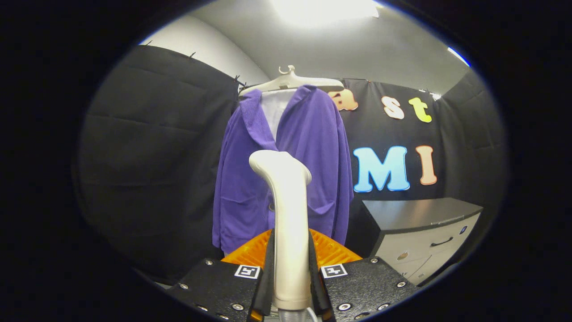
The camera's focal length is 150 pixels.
Give an estimate of the distance between the white garment steamer at (x=286, y=214) and the purple cardigan at (x=313, y=147). [cm] Answer in JSON.
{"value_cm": 25.3}
Give the range difference of the spot at (x=276, y=61) relative to the white garment steamer at (x=286, y=214). [cm] Answer in JSON.
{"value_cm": 201.7}
Does the purple cardigan at (x=313, y=147) appear closer to the camera than the spot at (x=356, y=200) in this picture? Answer in JSON.
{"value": true}
How far does the spot at (x=250, y=204) lie from the point of view of this shot in cm? Answer in JSON.
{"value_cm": 36.1}
Tell me the distance between the camera and the spot at (x=397, y=150). [cm] Answer in JSON.
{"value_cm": 74.9}
